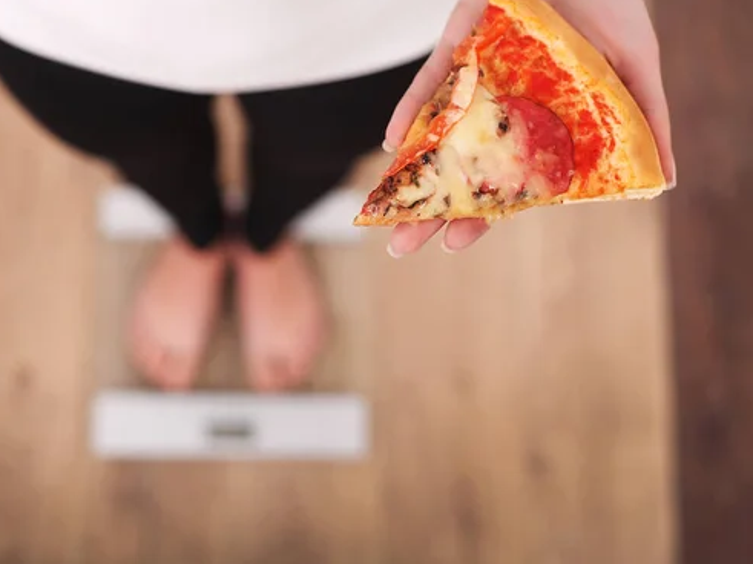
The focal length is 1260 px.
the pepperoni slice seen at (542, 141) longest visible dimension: 0.053 m
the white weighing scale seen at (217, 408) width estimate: 0.298 m
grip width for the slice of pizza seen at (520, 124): 0.096 m
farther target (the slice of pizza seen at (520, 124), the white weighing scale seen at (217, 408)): the white weighing scale
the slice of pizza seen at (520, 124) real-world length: 0.148 m
